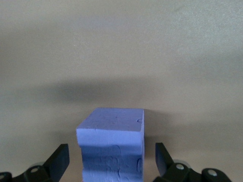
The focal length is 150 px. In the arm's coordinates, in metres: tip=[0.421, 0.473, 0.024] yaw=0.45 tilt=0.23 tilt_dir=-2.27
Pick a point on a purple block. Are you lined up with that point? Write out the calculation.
Purple block: pixel (112, 148)
Where the gripper would land: (112, 144)
Offset right in the image ≈ 0.010 m
Offset up in the image ≈ 0.019 m, after correcting for the viewing angle (in raw pixels, the point is below the landing spot)
Image right, in the arm's axes = (cos(yaw), sin(yaw)) = (cos(0.45), sin(0.45)) = (0.900, 0.435)
Image up, in the arm's axes = (-sin(yaw), cos(yaw)) = (-0.435, 0.900)
Move = offset right × image right + offset up × image up = 0.010 × (0.900, 0.435) + 0.019 × (-0.435, 0.900) = (0.001, 0.021) m
Target = tip + move = (0.421, 0.473) + (0.001, 0.021) = (0.422, 0.494) m
Length of the move = √(0.001² + 0.021²) = 0.021 m
Lined up (within 0.02 m)? 0.021 ≥ 0.02, so no
